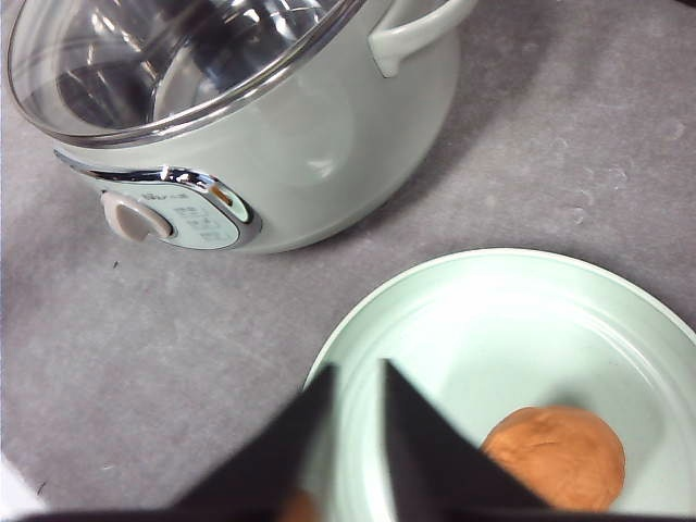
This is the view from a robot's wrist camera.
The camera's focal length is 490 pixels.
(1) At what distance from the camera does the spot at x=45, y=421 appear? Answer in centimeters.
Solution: Around 34.0 cm
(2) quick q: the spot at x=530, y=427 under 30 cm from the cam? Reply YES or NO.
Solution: YES
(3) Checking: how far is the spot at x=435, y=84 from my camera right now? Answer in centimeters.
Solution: Around 26.7 cm
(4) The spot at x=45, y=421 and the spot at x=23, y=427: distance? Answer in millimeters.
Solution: Around 19 mm
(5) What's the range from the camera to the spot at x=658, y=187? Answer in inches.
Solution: Around 10.5 in
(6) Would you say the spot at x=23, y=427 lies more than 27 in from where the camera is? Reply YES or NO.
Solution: NO
